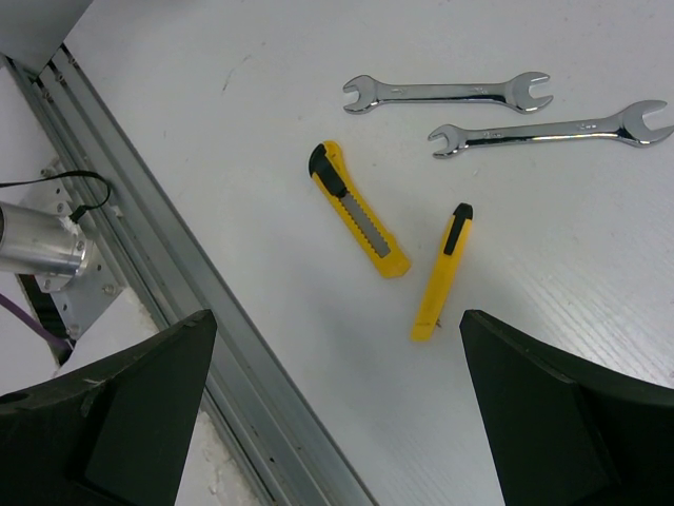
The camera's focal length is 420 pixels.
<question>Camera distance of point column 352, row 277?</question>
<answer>32.0 centimeters</answer>
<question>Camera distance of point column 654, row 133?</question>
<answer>25.8 centimeters</answer>
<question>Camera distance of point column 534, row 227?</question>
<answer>27.7 centimeters</answer>
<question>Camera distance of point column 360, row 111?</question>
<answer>34.0 centimeters</answer>
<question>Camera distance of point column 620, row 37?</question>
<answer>27.6 centimeters</answer>
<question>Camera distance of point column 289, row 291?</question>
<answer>34.0 centimeters</answer>
